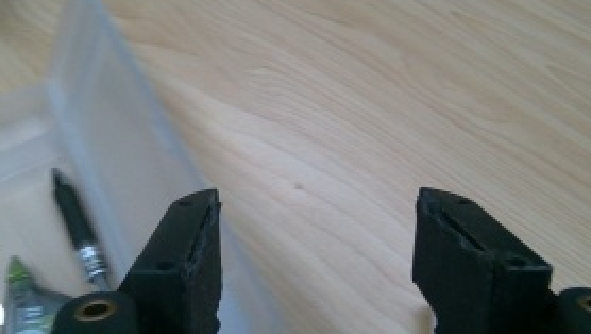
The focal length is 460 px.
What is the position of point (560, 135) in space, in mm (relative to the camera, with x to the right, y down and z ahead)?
(154, -18, 275)

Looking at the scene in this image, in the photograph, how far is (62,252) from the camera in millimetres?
226

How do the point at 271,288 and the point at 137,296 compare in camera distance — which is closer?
the point at 137,296

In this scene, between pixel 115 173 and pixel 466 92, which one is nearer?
pixel 115 173

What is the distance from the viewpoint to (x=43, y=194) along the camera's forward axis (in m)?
0.24

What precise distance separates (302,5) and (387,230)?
187 millimetres

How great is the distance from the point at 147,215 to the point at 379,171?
0.13 m

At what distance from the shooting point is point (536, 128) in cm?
27.7

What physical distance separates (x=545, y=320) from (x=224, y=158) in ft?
0.68

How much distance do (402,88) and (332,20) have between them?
7.7cm

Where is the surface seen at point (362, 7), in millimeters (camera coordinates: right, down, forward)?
(48, -114, 340)

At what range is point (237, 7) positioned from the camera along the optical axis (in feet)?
1.11

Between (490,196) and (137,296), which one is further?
(490,196)

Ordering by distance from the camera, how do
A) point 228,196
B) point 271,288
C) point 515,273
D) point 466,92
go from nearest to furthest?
point 515,273 → point 271,288 → point 228,196 → point 466,92

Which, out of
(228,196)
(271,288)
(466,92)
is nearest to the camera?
(271,288)

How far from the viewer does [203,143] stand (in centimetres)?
26.8

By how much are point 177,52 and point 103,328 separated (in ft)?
0.90

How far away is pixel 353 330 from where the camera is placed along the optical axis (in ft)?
0.68

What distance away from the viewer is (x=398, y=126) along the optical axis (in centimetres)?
27.7

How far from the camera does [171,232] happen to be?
3.27 inches

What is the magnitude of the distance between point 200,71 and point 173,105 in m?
0.03

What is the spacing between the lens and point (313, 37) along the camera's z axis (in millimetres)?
322

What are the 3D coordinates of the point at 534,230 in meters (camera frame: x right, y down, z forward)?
(0.122, 0.033, 0.239)
